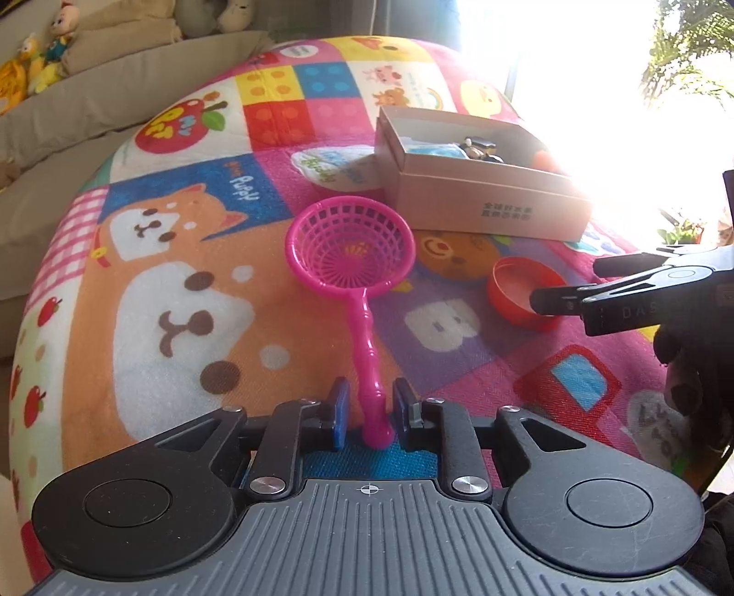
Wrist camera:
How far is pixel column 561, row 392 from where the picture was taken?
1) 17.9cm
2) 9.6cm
1) 17.9cm

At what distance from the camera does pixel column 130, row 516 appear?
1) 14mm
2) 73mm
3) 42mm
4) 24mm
3) 42mm

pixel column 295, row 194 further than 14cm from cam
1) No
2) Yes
2) Yes

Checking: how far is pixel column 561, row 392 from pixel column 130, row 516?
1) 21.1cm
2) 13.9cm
1) 21.1cm

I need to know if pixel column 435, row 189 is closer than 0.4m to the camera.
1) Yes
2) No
1) Yes

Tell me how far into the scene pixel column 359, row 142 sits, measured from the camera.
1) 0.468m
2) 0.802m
1) 0.468m

